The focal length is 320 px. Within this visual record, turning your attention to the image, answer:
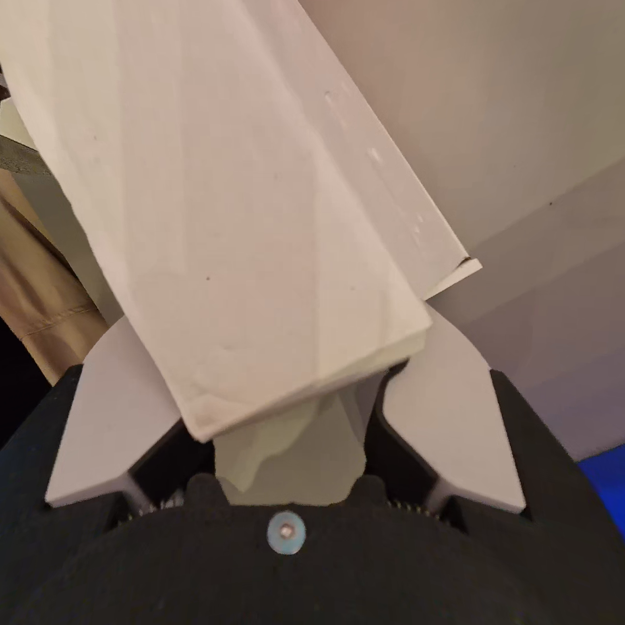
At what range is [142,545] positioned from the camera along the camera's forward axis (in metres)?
0.04

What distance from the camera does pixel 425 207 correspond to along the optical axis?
0.18 m

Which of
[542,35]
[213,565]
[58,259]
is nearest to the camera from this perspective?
[213,565]

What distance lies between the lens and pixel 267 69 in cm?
6.3

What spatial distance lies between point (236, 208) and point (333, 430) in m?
0.18

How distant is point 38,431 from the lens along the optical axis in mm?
62

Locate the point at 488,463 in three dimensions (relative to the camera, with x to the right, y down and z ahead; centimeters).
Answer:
(3.4, 3.0, 6.7)

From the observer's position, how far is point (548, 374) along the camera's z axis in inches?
7.36

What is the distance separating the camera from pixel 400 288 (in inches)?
2.47

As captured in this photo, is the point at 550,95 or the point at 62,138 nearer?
the point at 62,138

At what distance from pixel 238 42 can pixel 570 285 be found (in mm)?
197

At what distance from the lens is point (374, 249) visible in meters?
0.06

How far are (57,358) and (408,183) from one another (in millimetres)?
297

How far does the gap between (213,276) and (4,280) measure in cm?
31.6

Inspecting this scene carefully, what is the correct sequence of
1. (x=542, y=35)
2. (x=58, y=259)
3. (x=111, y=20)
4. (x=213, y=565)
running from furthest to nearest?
(x=58, y=259) → (x=542, y=35) → (x=111, y=20) → (x=213, y=565)

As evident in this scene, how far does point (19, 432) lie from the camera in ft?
0.21

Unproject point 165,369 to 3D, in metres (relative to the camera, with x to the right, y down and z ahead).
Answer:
(-0.033, 0.013, 0.069)

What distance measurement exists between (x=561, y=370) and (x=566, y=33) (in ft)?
0.58

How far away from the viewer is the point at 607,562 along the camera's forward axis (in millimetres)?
54

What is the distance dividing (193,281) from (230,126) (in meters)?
0.03

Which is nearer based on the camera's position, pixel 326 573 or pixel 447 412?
pixel 326 573

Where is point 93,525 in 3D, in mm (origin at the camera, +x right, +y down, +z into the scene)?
(-37, 35, 50)
